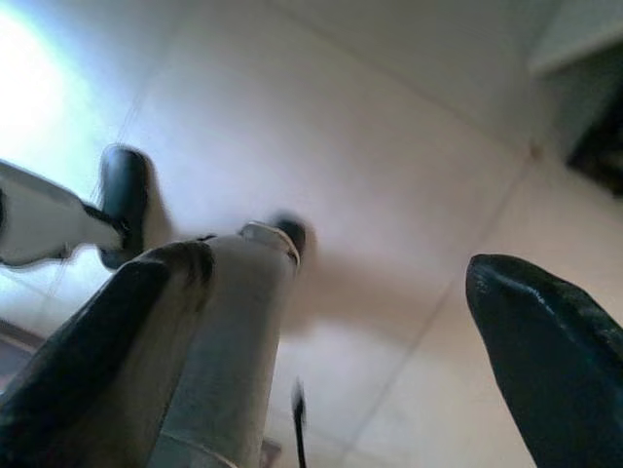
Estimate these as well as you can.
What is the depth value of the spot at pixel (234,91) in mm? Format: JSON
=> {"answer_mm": 563}
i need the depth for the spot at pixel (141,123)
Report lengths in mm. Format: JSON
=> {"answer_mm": 574}
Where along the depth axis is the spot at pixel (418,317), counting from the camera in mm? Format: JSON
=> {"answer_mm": 611}
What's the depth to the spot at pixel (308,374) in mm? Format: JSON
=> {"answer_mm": 626}
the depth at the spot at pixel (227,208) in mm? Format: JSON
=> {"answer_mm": 591}
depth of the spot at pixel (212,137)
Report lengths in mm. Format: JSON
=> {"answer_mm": 576}
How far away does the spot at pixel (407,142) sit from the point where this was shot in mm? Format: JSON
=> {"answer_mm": 567}
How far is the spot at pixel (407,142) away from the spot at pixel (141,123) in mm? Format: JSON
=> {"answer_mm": 387}
